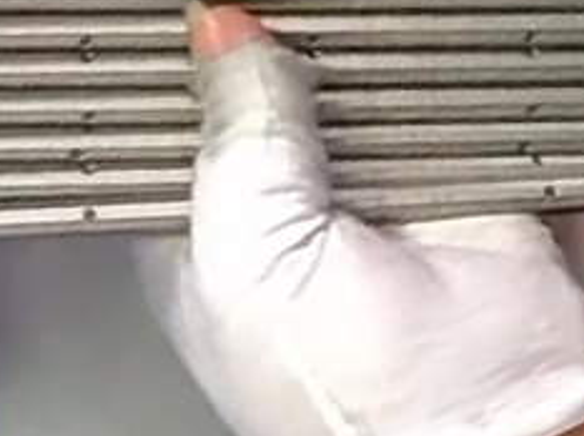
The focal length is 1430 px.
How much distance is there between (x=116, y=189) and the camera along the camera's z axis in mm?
288

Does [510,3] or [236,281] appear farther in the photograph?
[510,3]

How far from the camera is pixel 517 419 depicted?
26.4 centimetres

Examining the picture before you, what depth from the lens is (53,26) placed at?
0.293 m

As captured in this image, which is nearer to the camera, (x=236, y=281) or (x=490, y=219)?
(x=236, y=281)

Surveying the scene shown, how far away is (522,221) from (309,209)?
5.4cm

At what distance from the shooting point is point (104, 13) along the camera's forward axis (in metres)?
0.295

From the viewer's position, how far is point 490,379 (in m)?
0.266

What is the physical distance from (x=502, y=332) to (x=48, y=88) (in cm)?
10.4

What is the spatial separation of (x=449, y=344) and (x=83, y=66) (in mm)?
95

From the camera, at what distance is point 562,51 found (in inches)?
12.27

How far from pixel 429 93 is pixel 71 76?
0.077 metres

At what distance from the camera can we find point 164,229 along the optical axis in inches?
11.37

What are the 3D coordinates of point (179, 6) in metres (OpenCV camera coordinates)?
(-0.024, -0.044, 0.296)

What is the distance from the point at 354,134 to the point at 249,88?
37 mm

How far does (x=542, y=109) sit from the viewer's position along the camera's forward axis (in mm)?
310

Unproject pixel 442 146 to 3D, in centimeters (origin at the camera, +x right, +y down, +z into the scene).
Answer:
(3.2, -1.5, 30.6)

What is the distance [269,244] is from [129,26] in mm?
64

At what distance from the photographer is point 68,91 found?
0.293m

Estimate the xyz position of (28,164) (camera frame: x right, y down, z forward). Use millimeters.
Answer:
(-53, -11, 288)

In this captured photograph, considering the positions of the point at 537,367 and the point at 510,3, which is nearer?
the point at 537,367
